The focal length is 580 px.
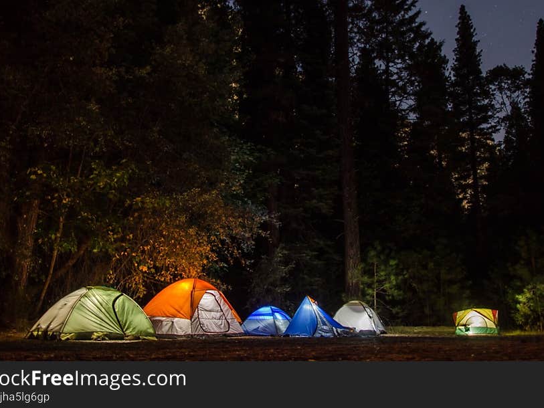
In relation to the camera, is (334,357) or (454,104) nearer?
(334,357)

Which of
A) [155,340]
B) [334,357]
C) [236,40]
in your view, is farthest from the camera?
[236,40]

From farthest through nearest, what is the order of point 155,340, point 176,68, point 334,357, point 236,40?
point 236,40
point 176,68
point 155,340
point 334,357

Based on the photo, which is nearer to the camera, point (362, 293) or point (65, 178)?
point (65, 178)

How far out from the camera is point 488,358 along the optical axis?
6.03m

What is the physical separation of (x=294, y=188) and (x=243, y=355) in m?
18.8

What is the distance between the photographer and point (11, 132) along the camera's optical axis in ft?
40.1

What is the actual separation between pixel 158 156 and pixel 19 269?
4304 millimetres

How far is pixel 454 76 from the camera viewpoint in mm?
34364

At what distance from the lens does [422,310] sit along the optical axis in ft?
78.9

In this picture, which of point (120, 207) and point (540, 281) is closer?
point (120, 207)

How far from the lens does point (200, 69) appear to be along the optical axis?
578 inches

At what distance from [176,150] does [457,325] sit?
395 inches

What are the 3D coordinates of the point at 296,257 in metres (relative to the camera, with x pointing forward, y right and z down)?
(23.90, 1.02, 2.20)

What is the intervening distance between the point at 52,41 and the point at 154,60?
10.3 feet

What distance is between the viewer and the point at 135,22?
51.0 feet

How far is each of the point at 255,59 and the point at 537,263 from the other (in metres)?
13.6

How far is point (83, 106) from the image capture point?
12509mm

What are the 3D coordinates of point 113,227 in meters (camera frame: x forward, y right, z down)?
(13.78, -3.79, 0.57)

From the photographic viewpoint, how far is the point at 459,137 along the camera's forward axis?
33.0 m

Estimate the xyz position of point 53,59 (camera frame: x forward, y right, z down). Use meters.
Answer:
(12.64, -4.78, -3.18)

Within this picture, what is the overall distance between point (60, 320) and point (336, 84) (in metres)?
15.0

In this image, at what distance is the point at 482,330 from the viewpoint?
1745 centimetres
